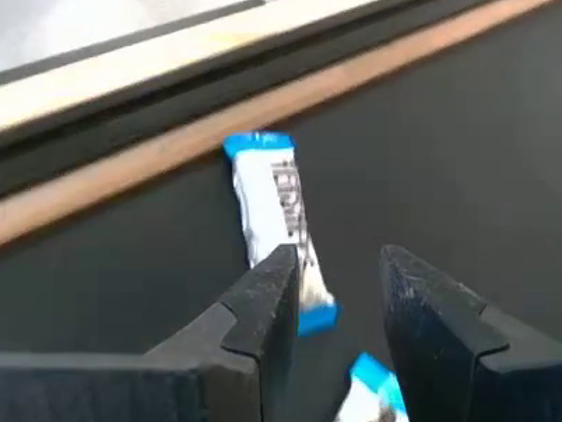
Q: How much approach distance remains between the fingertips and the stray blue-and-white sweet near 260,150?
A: About 4.0in along the axis.
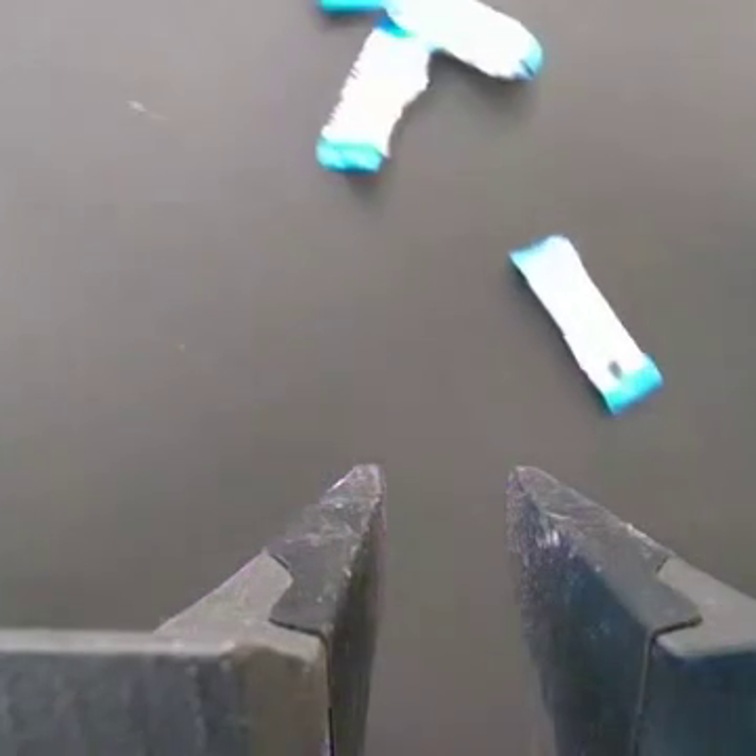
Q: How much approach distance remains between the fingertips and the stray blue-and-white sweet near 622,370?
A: About 10.0in along the axis.
